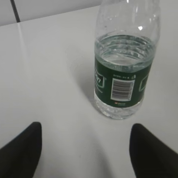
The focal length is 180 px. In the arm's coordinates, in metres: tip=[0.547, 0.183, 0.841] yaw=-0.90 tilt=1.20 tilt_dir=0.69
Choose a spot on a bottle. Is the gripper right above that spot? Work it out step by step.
Bottle: pixel (124, 73)
Where the gripper would land: (91, 177)
Error right in the image ≈ 0.034 m
Error up in the image ≈ 0.060 m
Image right, in the arm's axes = (cos(yaw), sin(yaw)) = (cos(-0.90), sin(-0.90)) = (0.622, -0.783)
Image up, in the arm's axes = (-sin(yaw), cos(yaw)) = (0.783, 0.622)
Move = error right × image right + error up × image up = 0.034 × (0.622, -0.783) + 0.060 × (0.783, 0.622) = (0.068, 0.011) m
New position = tip + move = (0.547, 0.183) + (0.068, 0.011) = (0.615, 0.194) m
Distance to move = √(0.068² + 0.011²) = 0.069 m
Lined up (within 0.02 m)? 0.069 ≥ 0.02, so no
